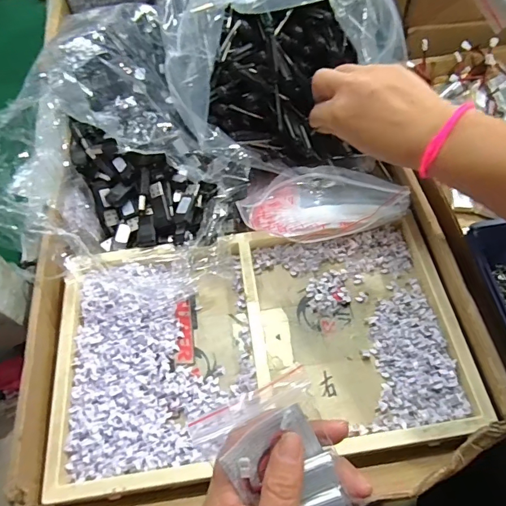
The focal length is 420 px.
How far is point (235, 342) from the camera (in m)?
0.336
